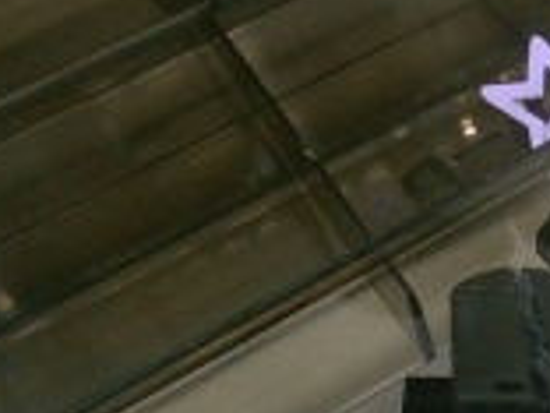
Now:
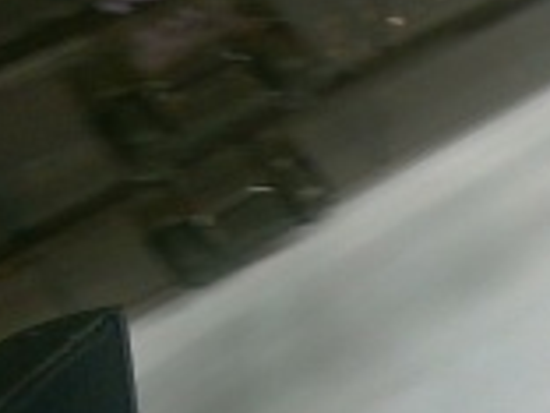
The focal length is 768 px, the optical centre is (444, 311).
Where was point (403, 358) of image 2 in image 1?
out of view
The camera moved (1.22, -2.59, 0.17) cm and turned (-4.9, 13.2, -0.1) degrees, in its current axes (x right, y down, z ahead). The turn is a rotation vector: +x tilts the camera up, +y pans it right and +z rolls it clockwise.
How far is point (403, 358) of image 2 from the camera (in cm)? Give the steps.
In image 1: out of view, so can't triangulate
Depth by eye ≈ 15.9 cm
